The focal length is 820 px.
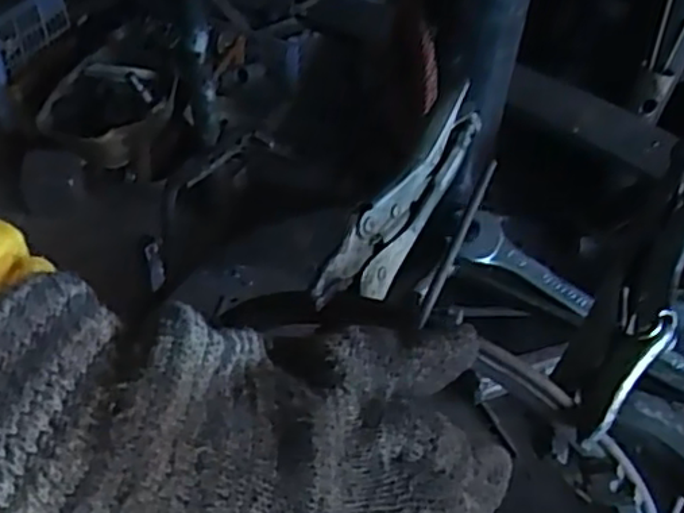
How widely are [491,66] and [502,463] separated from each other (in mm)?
245

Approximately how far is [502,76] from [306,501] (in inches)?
12.25

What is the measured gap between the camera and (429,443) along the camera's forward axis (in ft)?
0.912

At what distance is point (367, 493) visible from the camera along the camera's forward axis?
0.255m

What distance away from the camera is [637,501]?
34.2cm

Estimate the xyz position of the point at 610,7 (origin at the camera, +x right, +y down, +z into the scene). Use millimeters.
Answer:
(188, -174, 565)

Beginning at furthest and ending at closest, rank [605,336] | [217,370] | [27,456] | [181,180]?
[181,180]
[605,336]
[217,370]
[27,456]

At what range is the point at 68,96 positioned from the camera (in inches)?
65.78

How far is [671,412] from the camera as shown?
46.2cm

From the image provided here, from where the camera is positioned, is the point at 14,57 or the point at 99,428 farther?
the point at 14,57

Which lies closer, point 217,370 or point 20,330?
point 20,330

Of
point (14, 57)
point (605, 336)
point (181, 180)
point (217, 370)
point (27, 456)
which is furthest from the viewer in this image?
point (14, 57)

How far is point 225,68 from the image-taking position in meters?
1.811

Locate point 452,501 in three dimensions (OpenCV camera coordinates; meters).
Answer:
(0.036, 0.079, 0.263)

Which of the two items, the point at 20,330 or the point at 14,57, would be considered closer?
the point at 20,330

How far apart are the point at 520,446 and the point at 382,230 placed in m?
0.152

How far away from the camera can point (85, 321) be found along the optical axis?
249mm

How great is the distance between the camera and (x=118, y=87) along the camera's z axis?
5.361 feet

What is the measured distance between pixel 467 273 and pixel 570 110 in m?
0.140

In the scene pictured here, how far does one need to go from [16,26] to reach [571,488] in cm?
161.1

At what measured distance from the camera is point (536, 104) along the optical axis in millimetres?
544

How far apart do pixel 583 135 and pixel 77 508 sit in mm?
424

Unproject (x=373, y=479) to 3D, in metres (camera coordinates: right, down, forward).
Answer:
(0.010, 0.070, 0.257)
